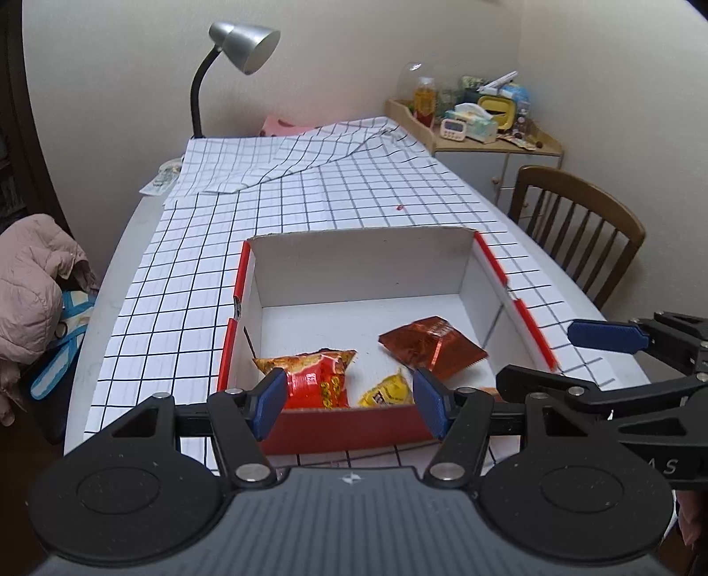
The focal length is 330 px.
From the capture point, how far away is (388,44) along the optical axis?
88.9 centimetres

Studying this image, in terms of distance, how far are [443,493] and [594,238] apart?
3.611ft

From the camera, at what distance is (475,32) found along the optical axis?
0.898 metres

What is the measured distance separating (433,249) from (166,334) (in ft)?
1.210

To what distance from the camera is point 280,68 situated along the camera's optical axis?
0.871m

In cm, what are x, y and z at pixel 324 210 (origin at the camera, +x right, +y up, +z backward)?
(-5.2, 16.4, -62.9)

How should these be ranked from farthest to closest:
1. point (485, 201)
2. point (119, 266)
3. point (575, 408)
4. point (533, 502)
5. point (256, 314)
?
point (485, 201)
point (119, 266)
point (256, 314)
point (575, 408)
point (533, 502)

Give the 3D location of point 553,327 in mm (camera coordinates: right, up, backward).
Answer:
(293, -47, -415)

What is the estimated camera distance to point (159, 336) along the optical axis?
15.52 inches

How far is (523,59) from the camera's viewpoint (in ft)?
3.203

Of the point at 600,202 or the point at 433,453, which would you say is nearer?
the point at 433,453

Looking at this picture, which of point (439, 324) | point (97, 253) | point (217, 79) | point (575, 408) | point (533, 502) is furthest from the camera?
point (97, 253)

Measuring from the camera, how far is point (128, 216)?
1.008m

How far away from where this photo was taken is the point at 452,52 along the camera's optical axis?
945 mm

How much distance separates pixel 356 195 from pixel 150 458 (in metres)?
0.672

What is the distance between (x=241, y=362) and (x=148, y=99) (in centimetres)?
100.5

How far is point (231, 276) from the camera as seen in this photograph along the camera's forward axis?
18.98 inches

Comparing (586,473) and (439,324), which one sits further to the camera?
(439,324)

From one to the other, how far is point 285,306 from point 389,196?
37.0 centimetres

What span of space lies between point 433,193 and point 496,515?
71.9cm

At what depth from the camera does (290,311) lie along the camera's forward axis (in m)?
0.430

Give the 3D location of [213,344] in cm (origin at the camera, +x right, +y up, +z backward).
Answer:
(-17.3, -6.2, -38.9)
